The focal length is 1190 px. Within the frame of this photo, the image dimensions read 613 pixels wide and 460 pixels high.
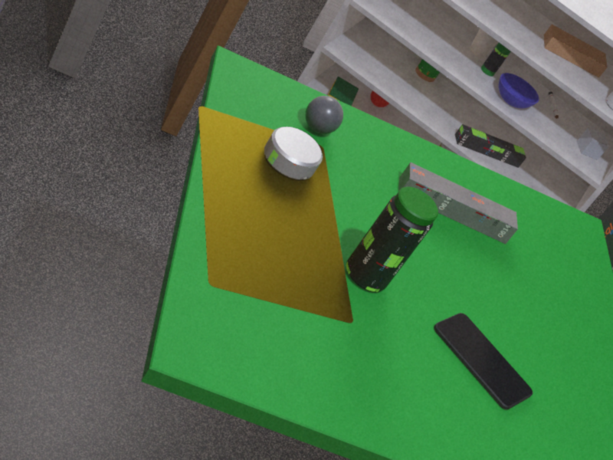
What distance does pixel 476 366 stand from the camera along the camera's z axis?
65.58 inches

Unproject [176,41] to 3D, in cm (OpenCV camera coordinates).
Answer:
(-39.5, -57.2, 363.1)

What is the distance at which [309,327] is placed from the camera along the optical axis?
5.156 ft

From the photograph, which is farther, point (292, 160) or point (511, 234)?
point (511, 234)

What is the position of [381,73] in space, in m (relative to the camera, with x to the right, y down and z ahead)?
(0.209, -0.439, 3.347)

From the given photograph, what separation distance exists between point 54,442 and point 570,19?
5.926 feet

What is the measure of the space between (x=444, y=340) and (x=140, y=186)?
155.2cm

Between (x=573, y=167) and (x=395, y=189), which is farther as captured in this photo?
(x=573, y=167)

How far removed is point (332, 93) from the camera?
3423mm

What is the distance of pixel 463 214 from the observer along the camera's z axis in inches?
74.98

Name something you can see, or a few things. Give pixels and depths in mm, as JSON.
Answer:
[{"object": "box", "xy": [462, 204], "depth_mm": 1892}, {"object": "ball", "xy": [324, 115], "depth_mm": 1865}]

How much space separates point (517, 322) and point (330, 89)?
179.3 cm

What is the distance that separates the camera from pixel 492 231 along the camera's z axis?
1.92 metres

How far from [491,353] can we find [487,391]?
0.07m

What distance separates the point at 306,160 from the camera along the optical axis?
5.821 ft

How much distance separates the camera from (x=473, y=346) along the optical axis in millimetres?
1692

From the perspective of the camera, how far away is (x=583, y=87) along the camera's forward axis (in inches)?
121.32

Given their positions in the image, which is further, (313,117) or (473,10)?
(473,10)
